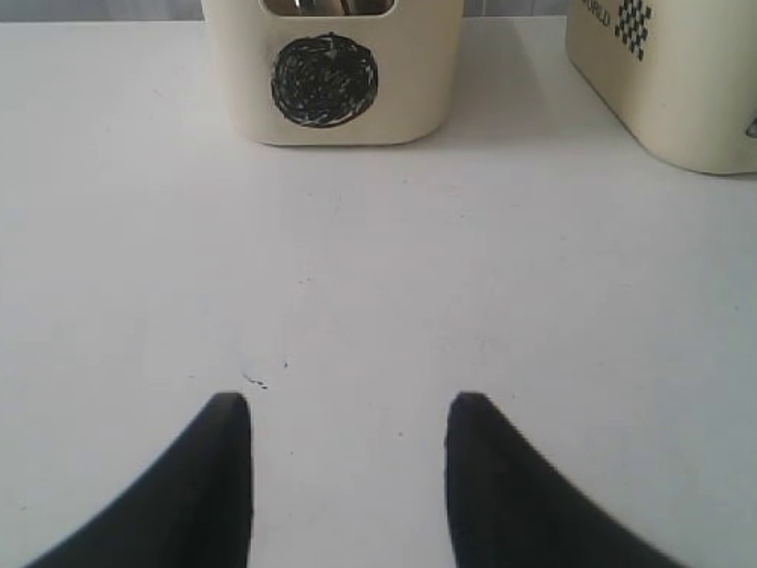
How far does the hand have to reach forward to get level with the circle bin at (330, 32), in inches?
Approximately 14.0 in.

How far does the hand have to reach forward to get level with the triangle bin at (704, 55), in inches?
Approximately 12.8 in.

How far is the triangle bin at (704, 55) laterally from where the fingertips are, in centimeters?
20.1 cm right.

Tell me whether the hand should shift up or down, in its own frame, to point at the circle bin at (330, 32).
Up.

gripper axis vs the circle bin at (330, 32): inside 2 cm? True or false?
False.

